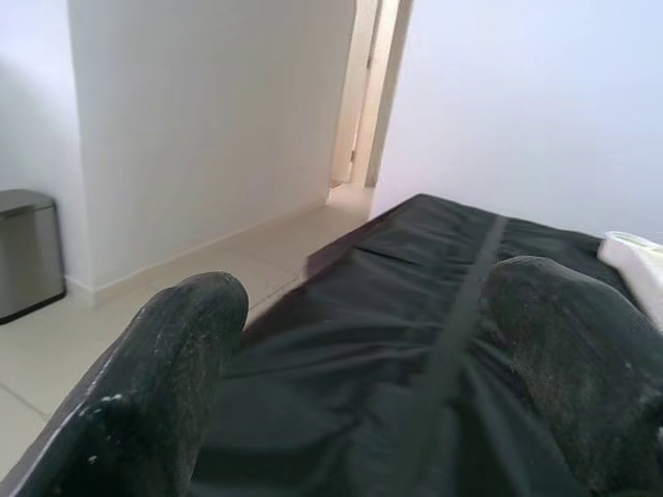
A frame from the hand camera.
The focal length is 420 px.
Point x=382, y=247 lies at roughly 0.462 metres from the camera.
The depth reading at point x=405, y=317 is 0.328 metres.
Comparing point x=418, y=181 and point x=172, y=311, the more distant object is point x=418, y=181.
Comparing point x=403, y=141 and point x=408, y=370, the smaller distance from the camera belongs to point x=408, y=370.
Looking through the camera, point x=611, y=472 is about 0.064 metres away.
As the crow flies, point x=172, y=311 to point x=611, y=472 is 0.074 metres.
